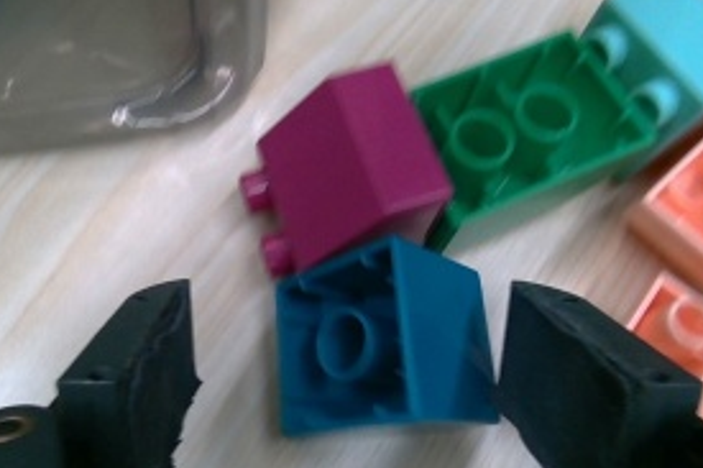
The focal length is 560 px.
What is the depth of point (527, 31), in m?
0.152
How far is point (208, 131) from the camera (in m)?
0.140
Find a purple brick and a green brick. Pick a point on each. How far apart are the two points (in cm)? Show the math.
Purple brick: at (348, 167), depth ≈ 10.4 cm
Green brick: at (530, 129), depth ≈ 11.5 cm
Gap across the image ≈ 4.0 cm
Depth gap = 11.5 - 10.4 = 1.1 cm
Distance = √(gap across the image² + depth gap²) = √(4.0² + 1.1²) = 4.1 cm
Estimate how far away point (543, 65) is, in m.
0.122
